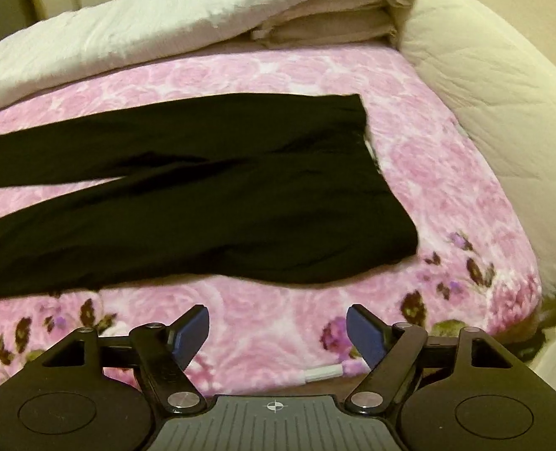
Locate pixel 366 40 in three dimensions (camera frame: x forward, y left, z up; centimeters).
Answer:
(82.3, -28.8, 59.2)

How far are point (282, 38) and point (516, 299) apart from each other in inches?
33.90

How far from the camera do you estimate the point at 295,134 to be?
0.557 metres

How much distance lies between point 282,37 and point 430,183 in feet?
1.956

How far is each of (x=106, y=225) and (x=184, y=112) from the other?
28.5 centimetres

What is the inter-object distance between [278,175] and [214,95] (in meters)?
0.274

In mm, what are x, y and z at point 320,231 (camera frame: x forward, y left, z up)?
(441, -62, -8)

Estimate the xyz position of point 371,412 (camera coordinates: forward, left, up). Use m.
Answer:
(0.052, -0.019, -0.037)

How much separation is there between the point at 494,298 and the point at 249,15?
855mm

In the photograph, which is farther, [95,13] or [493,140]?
[95,13]

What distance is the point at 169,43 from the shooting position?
0.706 m

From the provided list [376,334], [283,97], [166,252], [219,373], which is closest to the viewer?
[376,334]

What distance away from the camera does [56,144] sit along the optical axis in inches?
21.47

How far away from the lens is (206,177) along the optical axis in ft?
1.644

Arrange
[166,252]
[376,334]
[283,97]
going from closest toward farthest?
[376,334], [166,252], [283,97]

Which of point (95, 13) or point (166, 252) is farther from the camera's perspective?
point (95, 13)

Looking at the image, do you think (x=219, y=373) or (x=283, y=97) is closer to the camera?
(x=219, y=373)

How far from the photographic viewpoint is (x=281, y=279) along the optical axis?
0.402 metres

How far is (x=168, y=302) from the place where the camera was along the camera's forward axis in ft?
1.321

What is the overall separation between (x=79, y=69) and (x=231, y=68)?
1.541 ft

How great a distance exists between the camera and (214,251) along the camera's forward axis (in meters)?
0.425

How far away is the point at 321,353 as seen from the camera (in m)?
0.351

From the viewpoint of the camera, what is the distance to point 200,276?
0.419 meters
